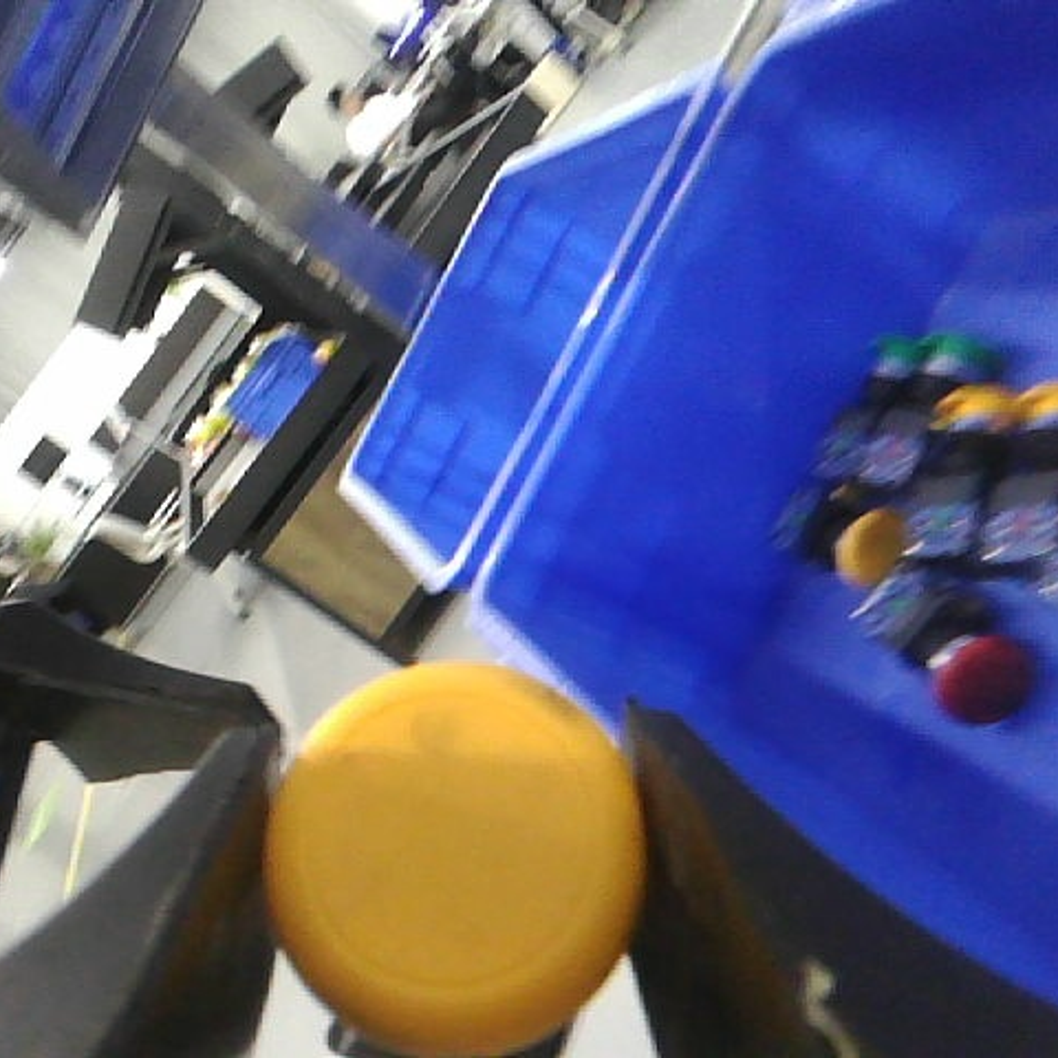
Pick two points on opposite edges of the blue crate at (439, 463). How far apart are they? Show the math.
Actual size ≈ 33.3 cm
Edges: (394, 548), (625, 109)
Apparent size = √((625 − 394)² + (548 − 109)²) = 496 px
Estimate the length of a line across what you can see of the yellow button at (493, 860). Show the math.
Actual size ≈ 3.5 cm
Edges: (267, 860), (642, 860)
Apparent size = 642 − 267 = 375 px
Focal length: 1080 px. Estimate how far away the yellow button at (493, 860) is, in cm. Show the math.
Distance = focal length × actual size / apparent size = 1080 × 3.5 / 375 = 10.1 cm
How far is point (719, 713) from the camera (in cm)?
59.0
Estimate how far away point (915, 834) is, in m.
0.448
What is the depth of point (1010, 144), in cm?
51.6
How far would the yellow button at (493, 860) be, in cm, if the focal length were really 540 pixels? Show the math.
Distance = focal length × actual size / apparent size = 540 × 3.5 / 375 = 5.0 cm
